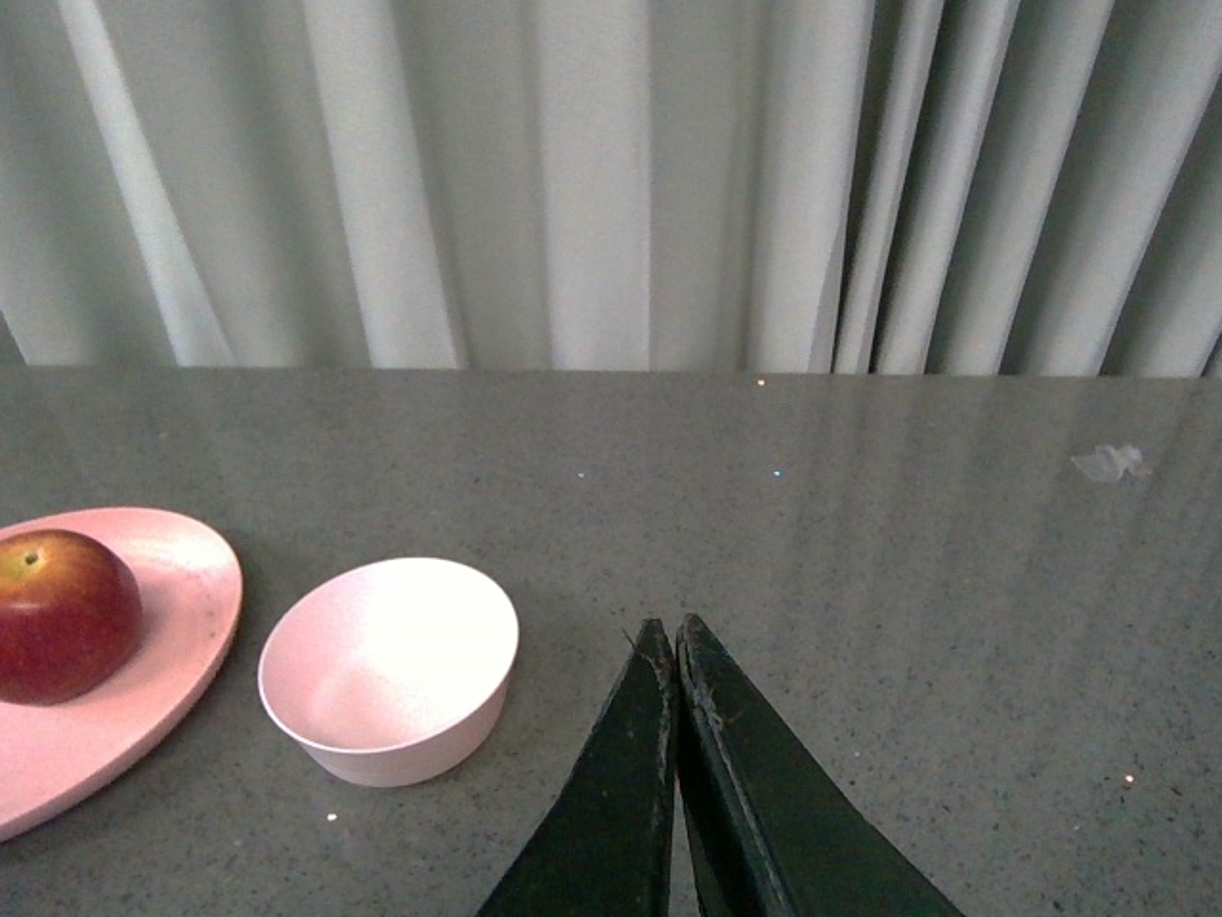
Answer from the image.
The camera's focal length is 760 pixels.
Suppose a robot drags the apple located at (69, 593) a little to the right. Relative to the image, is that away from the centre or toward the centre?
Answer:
toward the centre
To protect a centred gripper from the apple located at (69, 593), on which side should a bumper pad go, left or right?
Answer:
left
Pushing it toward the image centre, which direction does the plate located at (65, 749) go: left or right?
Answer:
right
